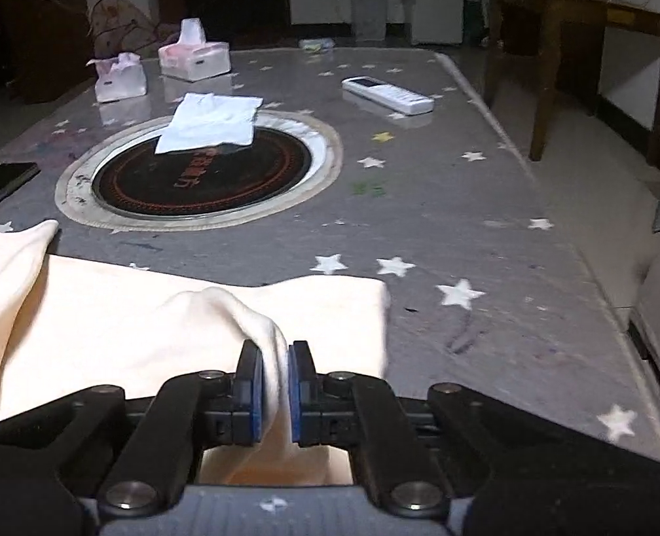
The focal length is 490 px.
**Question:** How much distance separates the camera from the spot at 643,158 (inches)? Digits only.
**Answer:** 87.1

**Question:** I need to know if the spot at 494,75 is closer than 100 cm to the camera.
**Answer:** No.

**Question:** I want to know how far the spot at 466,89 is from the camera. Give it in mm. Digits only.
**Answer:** 722

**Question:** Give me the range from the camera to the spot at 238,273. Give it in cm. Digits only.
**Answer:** 34.2

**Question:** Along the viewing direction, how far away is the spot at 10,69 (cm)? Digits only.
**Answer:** 336.8

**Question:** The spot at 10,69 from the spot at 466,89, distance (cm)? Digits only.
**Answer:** 428.3

